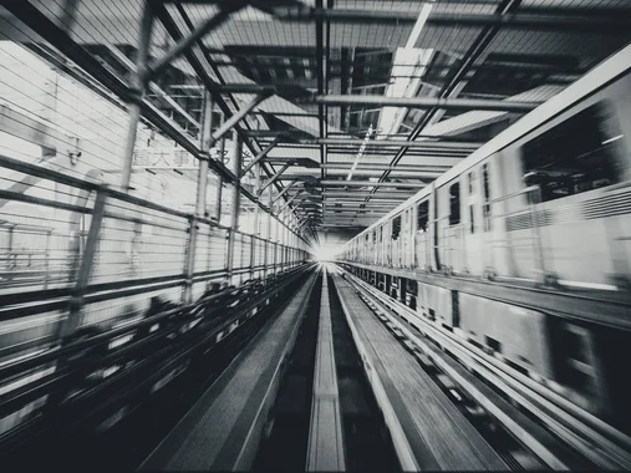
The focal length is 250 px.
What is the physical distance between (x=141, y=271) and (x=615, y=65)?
4701 millimetres

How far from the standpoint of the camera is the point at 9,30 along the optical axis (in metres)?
2.98

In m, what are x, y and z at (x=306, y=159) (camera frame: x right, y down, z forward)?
(-0.26, -2.80, 9.36)

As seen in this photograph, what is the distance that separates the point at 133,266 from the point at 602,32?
785 cm

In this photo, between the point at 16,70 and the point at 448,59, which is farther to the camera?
the point at 448,59

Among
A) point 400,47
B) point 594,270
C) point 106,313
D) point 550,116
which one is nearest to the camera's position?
point 594,270

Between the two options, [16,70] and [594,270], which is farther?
[16,70]

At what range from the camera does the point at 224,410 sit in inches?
79.5

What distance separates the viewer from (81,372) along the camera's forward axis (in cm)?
201

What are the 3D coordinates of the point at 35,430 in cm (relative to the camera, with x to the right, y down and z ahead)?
(-154, 107, 151)

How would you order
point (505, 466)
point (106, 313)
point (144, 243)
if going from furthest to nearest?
point (144, 243)
point (106, 313)
point (505, 466)

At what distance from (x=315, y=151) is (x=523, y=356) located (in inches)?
306

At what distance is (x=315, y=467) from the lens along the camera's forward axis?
1.52 metres

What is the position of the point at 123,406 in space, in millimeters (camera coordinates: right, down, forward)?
(-1361, 1219, 1910)

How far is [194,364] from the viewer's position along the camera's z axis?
287 cm

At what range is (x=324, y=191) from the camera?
42.9ft

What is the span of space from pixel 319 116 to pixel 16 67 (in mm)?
4741

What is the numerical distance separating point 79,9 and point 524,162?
218 inches

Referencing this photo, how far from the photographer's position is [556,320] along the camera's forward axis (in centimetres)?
200

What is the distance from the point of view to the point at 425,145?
7.07 meters

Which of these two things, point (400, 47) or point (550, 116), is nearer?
point (550, 116)

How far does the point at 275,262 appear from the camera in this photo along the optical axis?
429 inches

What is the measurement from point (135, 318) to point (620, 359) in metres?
4.47
